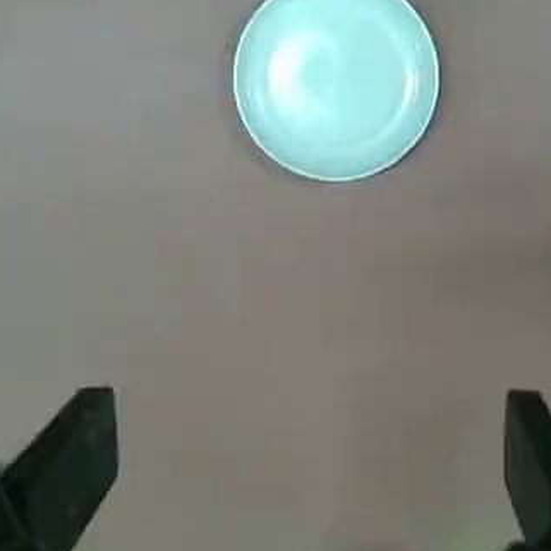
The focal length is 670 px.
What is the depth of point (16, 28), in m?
0.658
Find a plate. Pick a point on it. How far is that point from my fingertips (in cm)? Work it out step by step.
Where the fingertips would meet: pixel (314, 400), depth: about 15.6 cm
Plate: pixel (337, 78), depth: about 65.8 cm
Forward = object depth - fingertip depth = 65.8 - 15.6 = 50.2 cm
Right of the fingertips: about -0.4 cm
Down from the fingertips: about -15.6 cm
Distance = sqrt(forward^2 + right^2 + down^2) = sqrt(50.2^2 + (-0.4)^2 + (-15.6)^2) = 52.6 cm
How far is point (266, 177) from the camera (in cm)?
68.1
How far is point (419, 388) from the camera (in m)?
0.711
